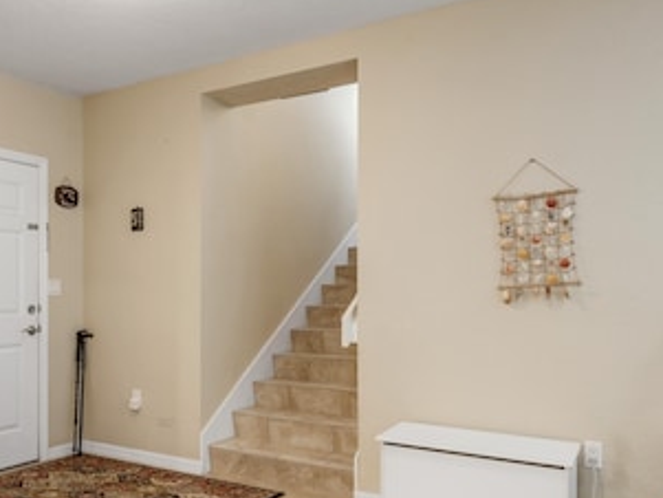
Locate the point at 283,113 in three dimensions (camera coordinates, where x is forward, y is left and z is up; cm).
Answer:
(491, 41, 104)

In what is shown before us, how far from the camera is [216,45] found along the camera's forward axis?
144 inches

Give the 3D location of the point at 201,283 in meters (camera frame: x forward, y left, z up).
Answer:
(3.97, 0.86, -0.23)

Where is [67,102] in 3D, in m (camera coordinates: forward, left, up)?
(4.34, 1.93, 1.07)

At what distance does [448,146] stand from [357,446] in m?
1.73

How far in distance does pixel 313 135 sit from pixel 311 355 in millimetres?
1923

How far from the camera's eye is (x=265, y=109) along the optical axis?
4.70 m

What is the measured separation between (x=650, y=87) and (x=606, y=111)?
178 mm

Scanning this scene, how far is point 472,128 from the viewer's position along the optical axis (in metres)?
3.28

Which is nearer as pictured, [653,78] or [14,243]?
[653,78]

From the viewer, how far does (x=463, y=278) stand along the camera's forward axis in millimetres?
3252

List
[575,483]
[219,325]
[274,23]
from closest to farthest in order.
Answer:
[575,483]
[274,23]
[219,325]

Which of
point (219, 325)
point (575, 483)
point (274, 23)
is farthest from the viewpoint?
point (219, 325)

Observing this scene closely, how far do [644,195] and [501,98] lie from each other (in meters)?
0.77

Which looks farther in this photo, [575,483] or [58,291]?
[58,291]

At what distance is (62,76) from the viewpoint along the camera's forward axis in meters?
3.99

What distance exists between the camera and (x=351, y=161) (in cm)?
600

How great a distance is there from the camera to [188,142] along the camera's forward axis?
4.05 m

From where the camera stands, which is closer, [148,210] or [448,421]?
[448,421]

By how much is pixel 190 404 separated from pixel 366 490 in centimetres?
129

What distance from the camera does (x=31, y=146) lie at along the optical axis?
4.01m

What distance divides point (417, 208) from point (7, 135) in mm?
2638

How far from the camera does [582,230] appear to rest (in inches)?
120
